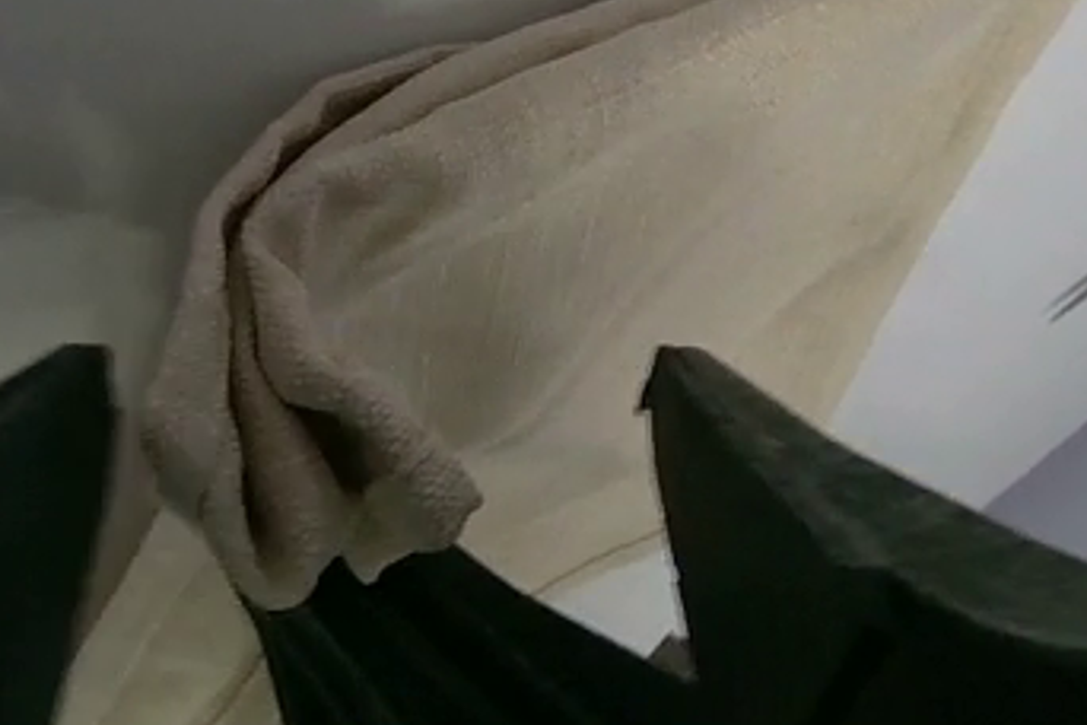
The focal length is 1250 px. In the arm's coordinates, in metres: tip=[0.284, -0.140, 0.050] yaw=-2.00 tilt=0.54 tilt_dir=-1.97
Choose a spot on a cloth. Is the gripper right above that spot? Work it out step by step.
Cloth: at (443, 268)
Going straight down, the gripper lands at: (286, 231)
Offset right in the image ~ 0.028 m
Offset up in the image ~ -0.031 m
Image right, in the arm's axes = (cos(yaw), sin(yaw)) = (cos(-2.00), sin(-2.00)) = (-0.416, -0.909)
Image up, in the arm's axes = (-sin(yaw), cos(yaw)) = (0.909, -0.416)
Move = offset right * image right + offset up * image up = 0.028 * (-0.416, -0.909) + (-0.031) * (0.909, -0.416) = (-0.040, -0.013) m
Goal = tip + move = (0.284, -0.140) + (-0.040, -0.013) = (0.244, -0.153) m
Distance to move = sqrt((-0.040)**2 + (-0.013)**2) = 0.042 m
Lined up (within 0.02 m)? 0.042 >= 0.02, so no
